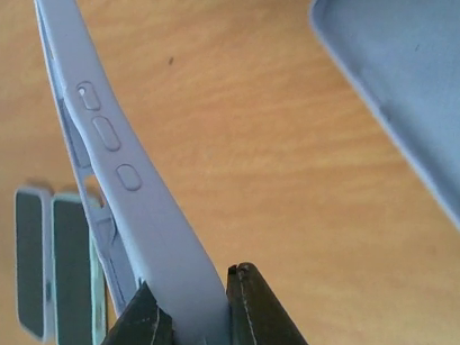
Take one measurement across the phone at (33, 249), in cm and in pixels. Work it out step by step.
Physical size ≈ 15.1 cm
Edge pixels: (32, 186), (35, 337)
Apparent size = √((35 - 32)² + (337 - 186)²) = 151 px
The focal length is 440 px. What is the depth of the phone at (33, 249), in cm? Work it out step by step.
Depth = focal length · physical size / apparent size = 440 · 15.1 / 151 = 44.0 cm
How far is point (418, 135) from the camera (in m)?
0.185
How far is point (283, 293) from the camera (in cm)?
24.0
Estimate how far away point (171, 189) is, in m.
0.308
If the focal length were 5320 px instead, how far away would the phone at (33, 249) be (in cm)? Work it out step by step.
Depth = focal length · physical size / apparent size = 5320 · 15.1 / 151 = 532.0 cm
